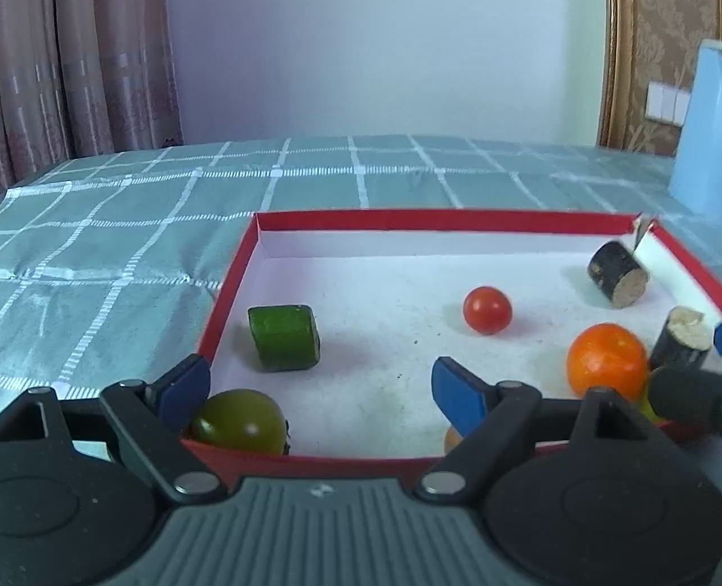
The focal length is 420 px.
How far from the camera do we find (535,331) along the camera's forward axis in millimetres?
230

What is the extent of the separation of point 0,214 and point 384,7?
0.96 meters

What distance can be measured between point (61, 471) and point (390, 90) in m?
1.11

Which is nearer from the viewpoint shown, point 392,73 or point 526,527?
point 526,527

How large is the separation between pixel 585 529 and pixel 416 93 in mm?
1111

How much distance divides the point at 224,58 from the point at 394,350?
113.3 cm

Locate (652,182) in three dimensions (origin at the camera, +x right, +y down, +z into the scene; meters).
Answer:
(0.434, -0.150, 0.495)

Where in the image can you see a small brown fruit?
[453, 438]

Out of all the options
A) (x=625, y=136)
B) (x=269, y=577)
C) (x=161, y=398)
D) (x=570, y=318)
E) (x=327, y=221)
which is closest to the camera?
(x=269, y=577)

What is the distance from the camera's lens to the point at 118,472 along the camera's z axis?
5.8 cm

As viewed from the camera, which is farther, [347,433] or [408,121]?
[408,121]

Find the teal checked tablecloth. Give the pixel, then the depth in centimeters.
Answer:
(107,241), 30.9 centimeters

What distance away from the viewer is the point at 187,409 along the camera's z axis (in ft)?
0.39

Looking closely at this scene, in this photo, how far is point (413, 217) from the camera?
0.934 feet

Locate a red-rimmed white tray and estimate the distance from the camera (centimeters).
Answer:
(446, 219), 28.6 centimeters

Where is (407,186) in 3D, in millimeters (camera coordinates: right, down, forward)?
(48, -107, 415)

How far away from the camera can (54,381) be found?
7.05 inches

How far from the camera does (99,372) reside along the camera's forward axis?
18.9 cm

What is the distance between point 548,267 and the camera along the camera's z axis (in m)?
0.29

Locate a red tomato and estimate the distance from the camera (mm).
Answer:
(486, 310), 217 mm

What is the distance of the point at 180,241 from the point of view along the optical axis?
0.31 metres

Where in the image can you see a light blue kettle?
[721,135]
